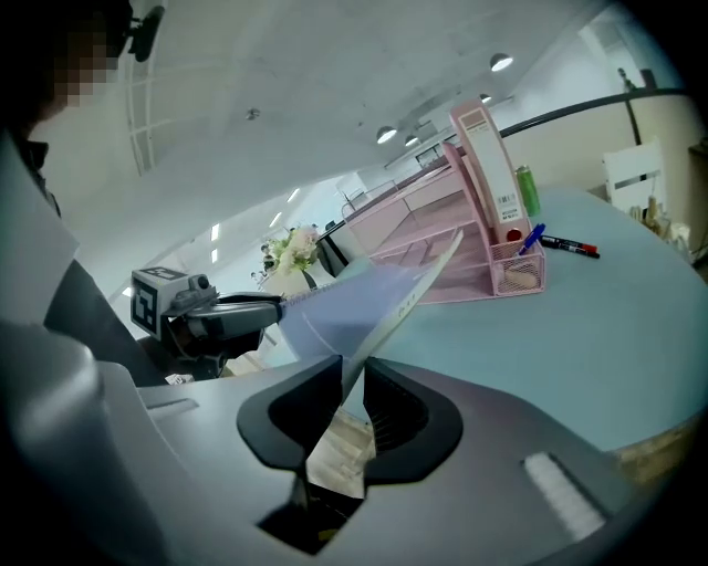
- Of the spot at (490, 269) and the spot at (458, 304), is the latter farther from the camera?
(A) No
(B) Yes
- (B)
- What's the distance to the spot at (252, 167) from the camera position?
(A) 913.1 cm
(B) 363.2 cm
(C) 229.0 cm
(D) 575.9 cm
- (C)
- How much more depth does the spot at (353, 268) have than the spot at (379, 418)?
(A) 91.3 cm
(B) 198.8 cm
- (A)
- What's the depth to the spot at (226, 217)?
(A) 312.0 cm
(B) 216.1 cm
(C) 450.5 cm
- (B)
